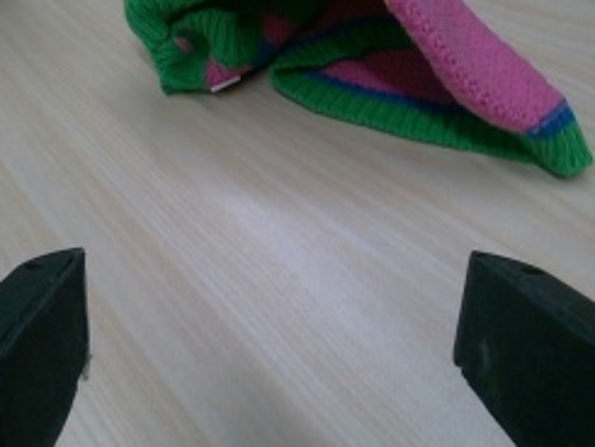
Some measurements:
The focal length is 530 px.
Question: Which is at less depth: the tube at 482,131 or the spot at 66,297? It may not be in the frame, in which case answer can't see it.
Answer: can't see it

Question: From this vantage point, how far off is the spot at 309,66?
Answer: 25.0 centimeters

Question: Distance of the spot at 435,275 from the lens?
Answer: 18.8 centimeters

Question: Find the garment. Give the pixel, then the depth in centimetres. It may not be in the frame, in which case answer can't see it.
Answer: 363,42, 25.6 centimeters

